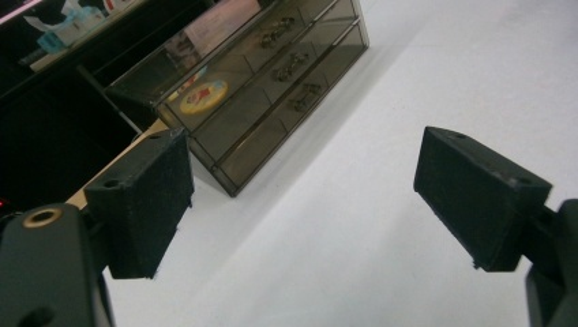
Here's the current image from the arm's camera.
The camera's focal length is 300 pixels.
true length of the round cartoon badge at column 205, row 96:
4.1 cm.
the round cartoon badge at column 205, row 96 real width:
1.8 cm.
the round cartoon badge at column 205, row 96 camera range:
22.0 cm.
